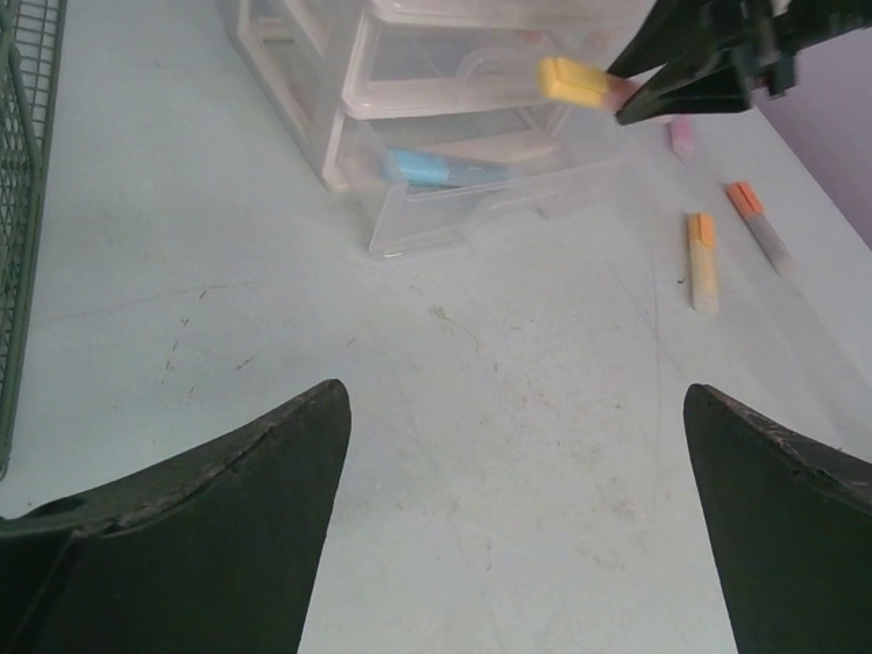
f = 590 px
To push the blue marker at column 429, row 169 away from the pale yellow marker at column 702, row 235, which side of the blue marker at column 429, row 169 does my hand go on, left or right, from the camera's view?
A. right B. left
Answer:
A
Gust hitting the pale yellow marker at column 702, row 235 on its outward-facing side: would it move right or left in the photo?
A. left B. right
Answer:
A
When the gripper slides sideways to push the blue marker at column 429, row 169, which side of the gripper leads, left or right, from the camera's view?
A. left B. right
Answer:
A
